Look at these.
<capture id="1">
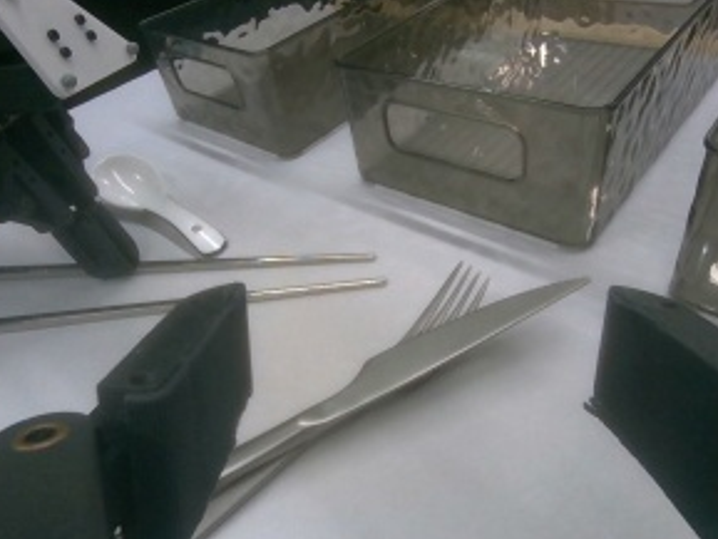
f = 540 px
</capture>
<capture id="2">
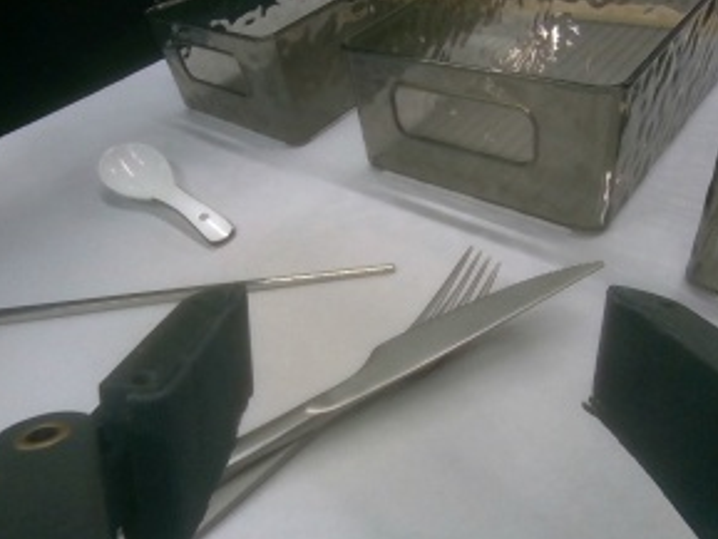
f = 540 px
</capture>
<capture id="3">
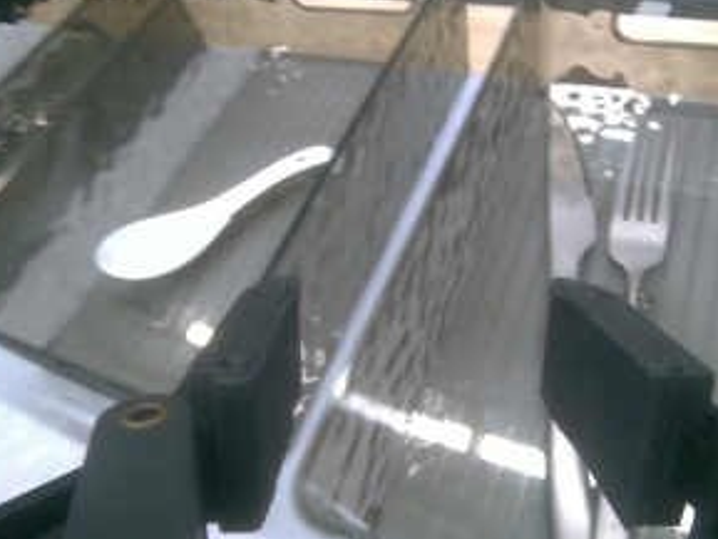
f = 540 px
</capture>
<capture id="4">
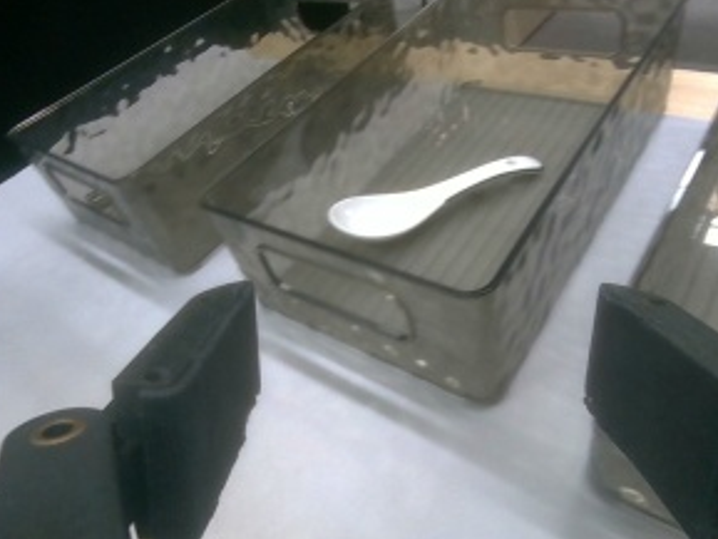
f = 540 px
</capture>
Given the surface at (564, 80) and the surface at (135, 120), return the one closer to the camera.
Looks like the surface at (564, 80).
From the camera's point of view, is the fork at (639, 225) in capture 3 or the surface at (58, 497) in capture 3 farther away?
The fork at (639, 225) in capture 3 is more distant.
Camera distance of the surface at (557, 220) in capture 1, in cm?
Around 26.1 cm.
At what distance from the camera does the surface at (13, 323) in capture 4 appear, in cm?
Somewhere near 35.1 cm.
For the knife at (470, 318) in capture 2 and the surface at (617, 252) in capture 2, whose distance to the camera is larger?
That's the surface at (617, 252) in capture 2.
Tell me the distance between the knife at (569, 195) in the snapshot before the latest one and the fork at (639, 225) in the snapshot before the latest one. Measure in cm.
Around 3.4 cm, point to point.
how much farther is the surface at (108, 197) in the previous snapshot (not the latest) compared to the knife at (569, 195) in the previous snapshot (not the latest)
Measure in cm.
It's 4.0 cm deeper.
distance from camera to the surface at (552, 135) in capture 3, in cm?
28.1 cm or so.
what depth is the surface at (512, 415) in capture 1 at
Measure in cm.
Looks like 20.6 cm.
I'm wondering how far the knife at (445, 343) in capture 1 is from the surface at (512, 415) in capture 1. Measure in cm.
I get 3.8 cm.
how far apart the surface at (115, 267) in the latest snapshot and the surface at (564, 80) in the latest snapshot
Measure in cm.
Approximately 33.8 cm.
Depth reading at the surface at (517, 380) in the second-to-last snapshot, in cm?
I'd estimate 21.5 cm.
